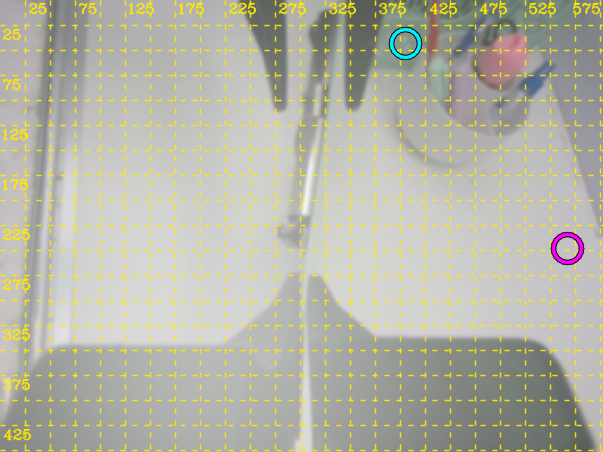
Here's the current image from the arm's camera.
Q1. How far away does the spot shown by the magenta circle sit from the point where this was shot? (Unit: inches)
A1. 20.5 inches.

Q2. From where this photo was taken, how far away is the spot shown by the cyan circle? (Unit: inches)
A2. 19.4 inches.

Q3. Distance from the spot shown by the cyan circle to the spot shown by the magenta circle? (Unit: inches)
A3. 14.4 inches.

